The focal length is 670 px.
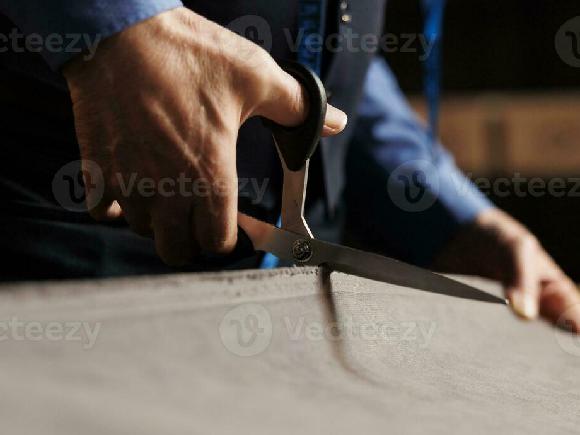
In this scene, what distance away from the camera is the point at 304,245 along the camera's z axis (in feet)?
1.02

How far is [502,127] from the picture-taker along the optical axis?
1548mm

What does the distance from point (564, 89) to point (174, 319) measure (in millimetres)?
1591

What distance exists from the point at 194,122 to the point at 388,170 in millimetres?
385

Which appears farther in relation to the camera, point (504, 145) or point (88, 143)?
point (504, 145)

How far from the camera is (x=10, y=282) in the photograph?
383 millimetres

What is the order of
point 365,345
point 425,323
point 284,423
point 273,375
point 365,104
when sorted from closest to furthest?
point 284,423
point 273,375
point 365,345
point 425,323
point 365,104

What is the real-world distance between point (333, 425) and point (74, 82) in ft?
0.57

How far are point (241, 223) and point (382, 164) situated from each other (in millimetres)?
342

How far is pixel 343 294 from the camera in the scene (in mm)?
298

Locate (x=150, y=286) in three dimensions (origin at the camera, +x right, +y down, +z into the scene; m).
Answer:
(-0.05, 0.02, 0.23)

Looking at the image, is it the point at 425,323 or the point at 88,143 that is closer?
the point at 88,143

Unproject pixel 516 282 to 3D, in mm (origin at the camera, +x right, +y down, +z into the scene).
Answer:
(186, 53, 549)

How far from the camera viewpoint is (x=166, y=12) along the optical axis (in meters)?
0.27

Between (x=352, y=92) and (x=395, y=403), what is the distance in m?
0.27

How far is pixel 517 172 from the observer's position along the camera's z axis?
1.54 m

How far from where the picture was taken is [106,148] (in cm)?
27

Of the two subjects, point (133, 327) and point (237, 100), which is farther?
point (237, 100)

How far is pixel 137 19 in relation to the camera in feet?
0.88

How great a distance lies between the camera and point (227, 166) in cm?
28

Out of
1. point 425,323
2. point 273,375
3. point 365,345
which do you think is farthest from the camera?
point 425,323

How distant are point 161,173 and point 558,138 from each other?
140 cm

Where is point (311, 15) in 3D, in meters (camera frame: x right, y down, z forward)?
(0.01, -0.11, 0.37)
